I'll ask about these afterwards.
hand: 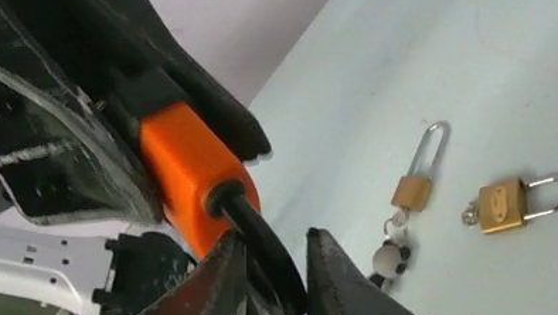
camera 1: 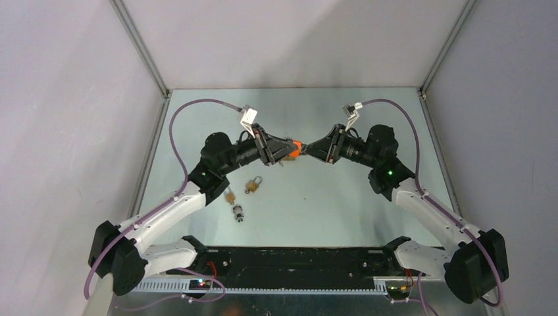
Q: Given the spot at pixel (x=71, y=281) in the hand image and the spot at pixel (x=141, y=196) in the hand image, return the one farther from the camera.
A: the spot at pixel (x=71, y=281) in the hand image
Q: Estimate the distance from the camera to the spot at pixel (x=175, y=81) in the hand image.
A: 16.2 centimeters
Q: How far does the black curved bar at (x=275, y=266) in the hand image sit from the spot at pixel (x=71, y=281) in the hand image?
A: 42.0 centimeters
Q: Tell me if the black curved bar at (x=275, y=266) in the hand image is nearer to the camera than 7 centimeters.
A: nope
